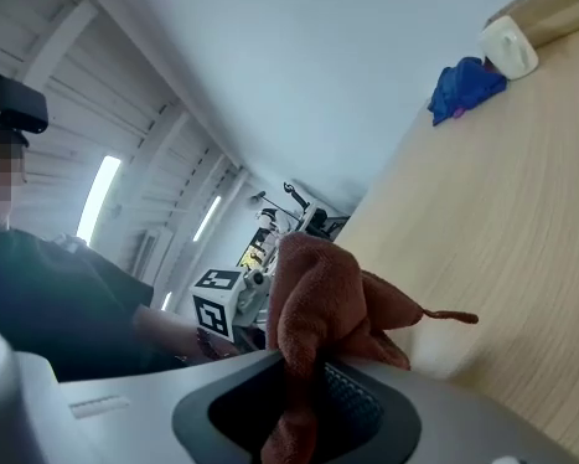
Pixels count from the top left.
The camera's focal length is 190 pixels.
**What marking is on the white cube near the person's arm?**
Black-and-white square fiducial markers

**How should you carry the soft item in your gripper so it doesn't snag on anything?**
Lift it well clear of the table so the dangling ends don't catch or drag.

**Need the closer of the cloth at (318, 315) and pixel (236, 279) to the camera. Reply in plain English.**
The closer one is the cloth at (318, 315).

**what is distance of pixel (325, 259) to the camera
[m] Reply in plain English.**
Maybe 0.089 m.

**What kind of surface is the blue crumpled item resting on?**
It is resting on a light wood-grain tabletop.

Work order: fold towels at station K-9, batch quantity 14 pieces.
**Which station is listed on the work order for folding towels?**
Station K-9

